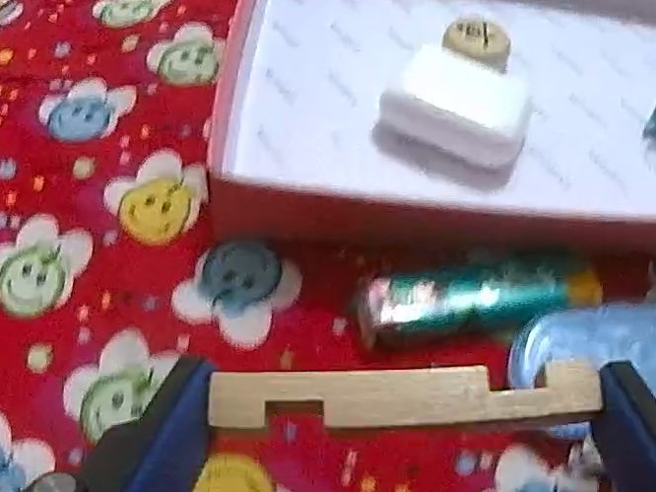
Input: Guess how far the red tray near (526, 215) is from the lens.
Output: around 18.2 cm
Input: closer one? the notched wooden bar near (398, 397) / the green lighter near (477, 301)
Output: the notched wooden bar
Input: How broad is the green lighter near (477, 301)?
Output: around 2.1 cm
